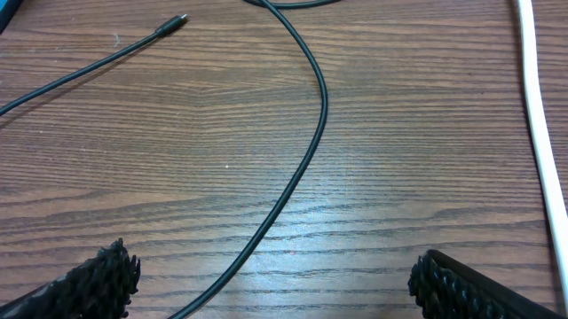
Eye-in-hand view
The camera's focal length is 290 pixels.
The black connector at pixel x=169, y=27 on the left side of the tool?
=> yes
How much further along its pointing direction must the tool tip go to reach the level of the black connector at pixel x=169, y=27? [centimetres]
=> 21.2 cm
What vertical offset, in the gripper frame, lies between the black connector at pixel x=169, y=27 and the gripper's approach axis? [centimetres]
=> 7.1 cm up
